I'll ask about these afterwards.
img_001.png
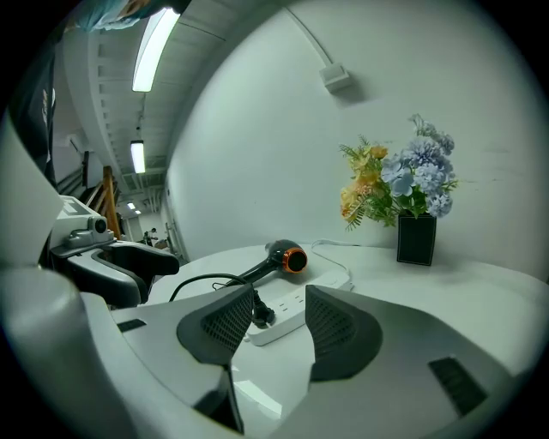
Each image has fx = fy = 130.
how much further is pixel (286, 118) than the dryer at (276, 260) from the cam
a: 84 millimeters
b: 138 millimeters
b
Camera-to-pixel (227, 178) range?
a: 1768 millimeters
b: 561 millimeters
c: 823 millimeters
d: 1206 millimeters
c
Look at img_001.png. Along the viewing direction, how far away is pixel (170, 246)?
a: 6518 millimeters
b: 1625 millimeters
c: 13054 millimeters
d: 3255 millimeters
d
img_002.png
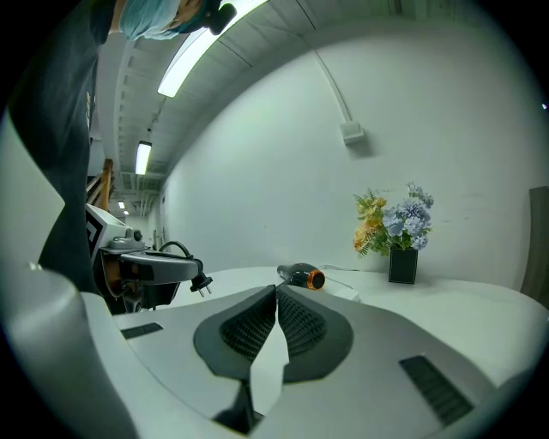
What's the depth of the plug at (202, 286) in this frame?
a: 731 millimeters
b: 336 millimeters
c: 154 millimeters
c
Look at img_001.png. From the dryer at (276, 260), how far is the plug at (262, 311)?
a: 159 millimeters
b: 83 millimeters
a
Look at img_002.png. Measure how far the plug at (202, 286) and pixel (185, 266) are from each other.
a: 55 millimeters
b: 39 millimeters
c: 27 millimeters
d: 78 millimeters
b
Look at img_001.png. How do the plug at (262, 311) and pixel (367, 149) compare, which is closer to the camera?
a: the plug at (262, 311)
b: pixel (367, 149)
a
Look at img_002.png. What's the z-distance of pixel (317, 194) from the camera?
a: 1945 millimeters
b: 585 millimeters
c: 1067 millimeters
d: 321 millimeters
b
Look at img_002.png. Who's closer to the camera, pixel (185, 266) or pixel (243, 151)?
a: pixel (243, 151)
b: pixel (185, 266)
b
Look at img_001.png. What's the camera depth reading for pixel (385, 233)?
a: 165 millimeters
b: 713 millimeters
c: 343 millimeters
c
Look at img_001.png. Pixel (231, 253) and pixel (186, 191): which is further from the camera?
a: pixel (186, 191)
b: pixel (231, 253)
a
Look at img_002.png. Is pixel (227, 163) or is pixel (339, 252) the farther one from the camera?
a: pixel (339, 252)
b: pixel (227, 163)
b
